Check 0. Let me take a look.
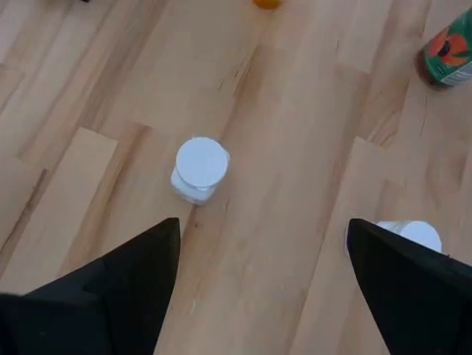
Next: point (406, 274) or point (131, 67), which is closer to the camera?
point (406, 274)
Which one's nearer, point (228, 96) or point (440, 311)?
point (440, 311)
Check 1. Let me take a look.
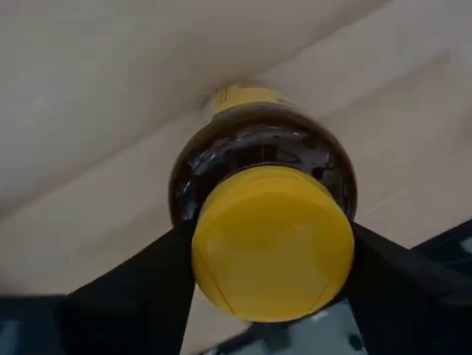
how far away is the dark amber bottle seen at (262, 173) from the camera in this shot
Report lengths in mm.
88
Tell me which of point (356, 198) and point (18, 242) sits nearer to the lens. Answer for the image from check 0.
point (18, 242)
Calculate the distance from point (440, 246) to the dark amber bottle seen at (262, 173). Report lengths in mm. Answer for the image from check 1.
268
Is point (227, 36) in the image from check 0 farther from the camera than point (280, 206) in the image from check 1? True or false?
true
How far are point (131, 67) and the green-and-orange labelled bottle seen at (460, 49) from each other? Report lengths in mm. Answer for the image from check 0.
341
